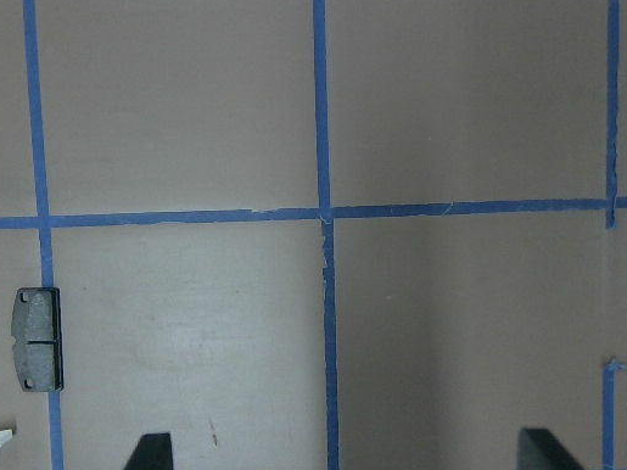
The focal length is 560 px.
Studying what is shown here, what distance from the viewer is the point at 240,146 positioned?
1.564ft

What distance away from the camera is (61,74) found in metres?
0.469

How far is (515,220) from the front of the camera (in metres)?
0.487

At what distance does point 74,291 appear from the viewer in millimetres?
480

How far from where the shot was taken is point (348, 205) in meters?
0.482

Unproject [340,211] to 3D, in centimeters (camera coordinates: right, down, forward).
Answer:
(2.3, -2.0, 48.2)

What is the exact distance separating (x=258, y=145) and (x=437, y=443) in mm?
302

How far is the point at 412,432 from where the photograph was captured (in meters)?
0.496

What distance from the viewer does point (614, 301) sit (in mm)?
493

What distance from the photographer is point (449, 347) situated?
0.492 m

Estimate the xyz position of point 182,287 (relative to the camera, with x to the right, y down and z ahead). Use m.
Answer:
(-0.113, 0.046, 0.483)

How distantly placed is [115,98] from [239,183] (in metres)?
0.126

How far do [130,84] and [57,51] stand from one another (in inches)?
2.62

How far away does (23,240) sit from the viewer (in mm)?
476

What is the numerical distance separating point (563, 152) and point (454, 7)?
15.2 cm

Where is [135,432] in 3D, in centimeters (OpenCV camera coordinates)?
(-15.6, 17.3, 48.9)

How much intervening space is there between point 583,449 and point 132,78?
19.89 inches

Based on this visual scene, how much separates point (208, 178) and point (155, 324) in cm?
13.4
